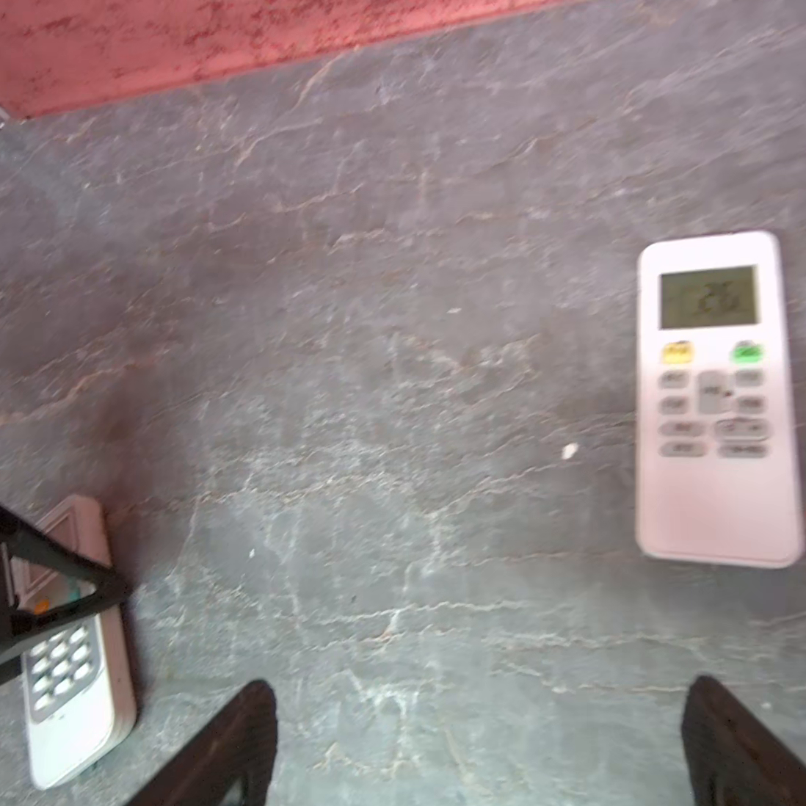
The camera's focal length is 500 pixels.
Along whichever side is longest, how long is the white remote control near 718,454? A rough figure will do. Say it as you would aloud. five inches
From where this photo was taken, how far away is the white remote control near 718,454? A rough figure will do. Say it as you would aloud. seven inches
